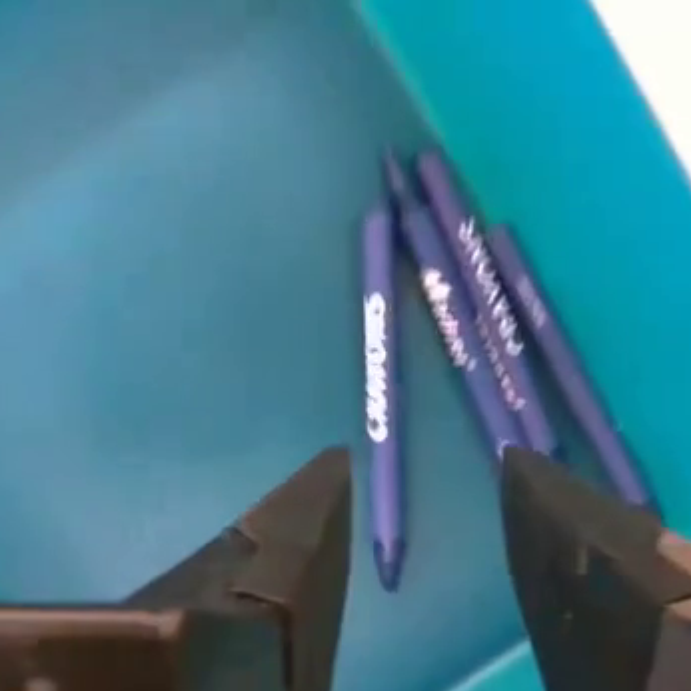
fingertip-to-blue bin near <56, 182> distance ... 10.8 cm
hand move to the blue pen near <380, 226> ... Left 1.0 cm / up 3.5 cm / forward 5.3 cm
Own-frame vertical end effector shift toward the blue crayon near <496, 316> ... Up
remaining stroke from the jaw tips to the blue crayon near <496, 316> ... 4.6 cm
